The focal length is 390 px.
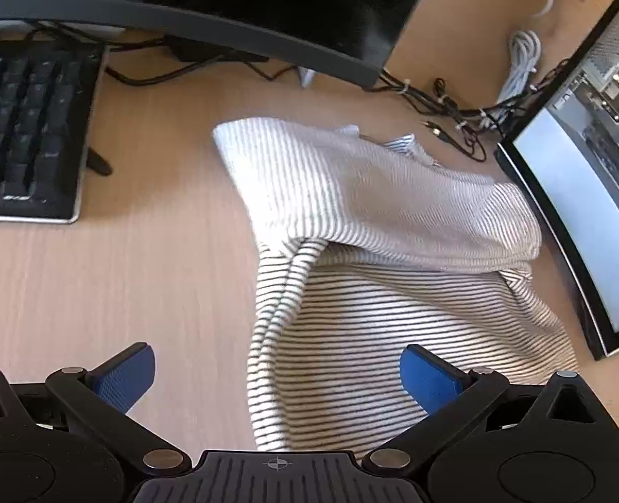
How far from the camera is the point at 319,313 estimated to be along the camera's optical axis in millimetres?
221

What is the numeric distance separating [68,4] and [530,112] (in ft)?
1.915

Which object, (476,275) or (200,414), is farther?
(476,275)

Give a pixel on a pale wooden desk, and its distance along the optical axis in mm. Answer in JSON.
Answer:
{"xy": [17, 285], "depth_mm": 154}

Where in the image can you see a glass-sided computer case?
[609, 146]

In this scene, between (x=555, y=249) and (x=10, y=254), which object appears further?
(x=555, y=249)

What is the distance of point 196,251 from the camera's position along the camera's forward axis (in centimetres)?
21.8

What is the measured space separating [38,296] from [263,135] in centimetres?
17.2

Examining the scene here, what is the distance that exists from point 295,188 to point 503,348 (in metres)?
0.191

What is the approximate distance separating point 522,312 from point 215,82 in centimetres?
36.0

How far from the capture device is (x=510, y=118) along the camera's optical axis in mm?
529

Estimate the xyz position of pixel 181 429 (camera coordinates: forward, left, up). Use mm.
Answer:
(158, 60, -85)

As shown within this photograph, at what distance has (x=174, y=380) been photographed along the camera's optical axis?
171 millimetres

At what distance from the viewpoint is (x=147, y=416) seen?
15.4cm

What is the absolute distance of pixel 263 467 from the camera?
5.6cm

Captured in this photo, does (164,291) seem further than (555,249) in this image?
No

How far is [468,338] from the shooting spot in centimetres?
24.5

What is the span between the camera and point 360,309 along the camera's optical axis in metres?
0.233

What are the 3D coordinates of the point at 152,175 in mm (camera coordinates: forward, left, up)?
(234, 104, 51)
